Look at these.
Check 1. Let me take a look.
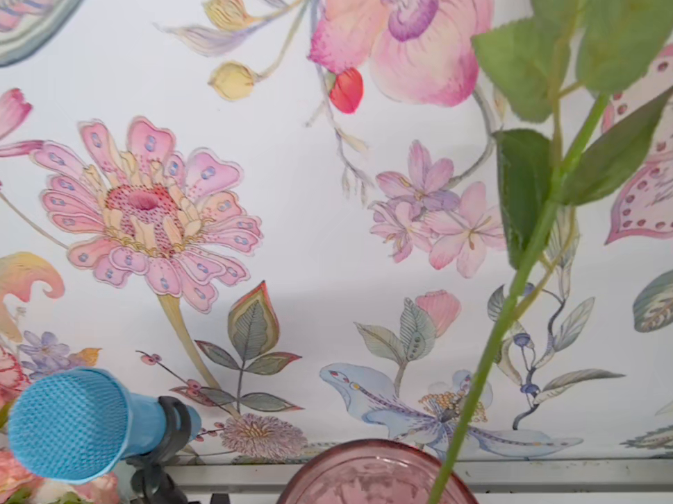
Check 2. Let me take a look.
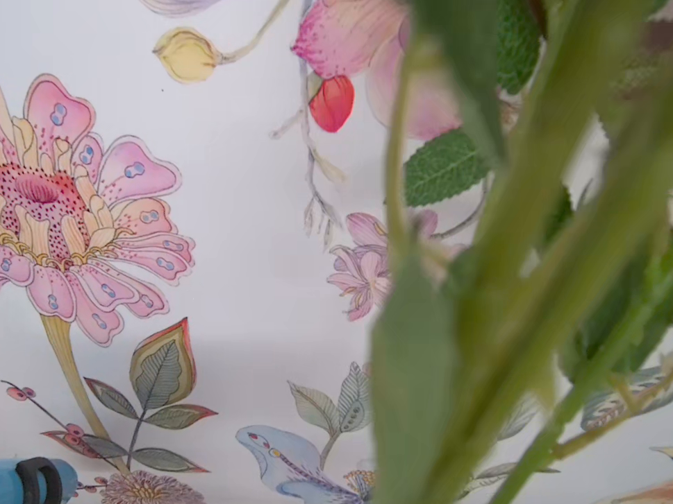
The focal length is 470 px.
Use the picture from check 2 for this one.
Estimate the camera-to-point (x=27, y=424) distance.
~30.3 cm
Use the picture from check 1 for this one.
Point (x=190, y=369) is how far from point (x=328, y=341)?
~13.0 cm
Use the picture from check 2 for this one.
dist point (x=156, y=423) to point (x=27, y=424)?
~9.6 cm
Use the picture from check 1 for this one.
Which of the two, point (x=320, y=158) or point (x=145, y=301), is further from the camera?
point (x=145, y=301)
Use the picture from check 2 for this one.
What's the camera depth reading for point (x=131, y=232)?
~23.0 cm
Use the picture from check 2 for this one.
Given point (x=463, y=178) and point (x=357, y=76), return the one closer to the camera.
point (x=463, y=178)
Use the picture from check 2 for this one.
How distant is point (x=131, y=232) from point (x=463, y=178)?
~17.0 cm
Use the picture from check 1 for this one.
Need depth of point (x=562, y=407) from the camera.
~40.8 cm
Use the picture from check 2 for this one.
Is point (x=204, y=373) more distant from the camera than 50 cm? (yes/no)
no
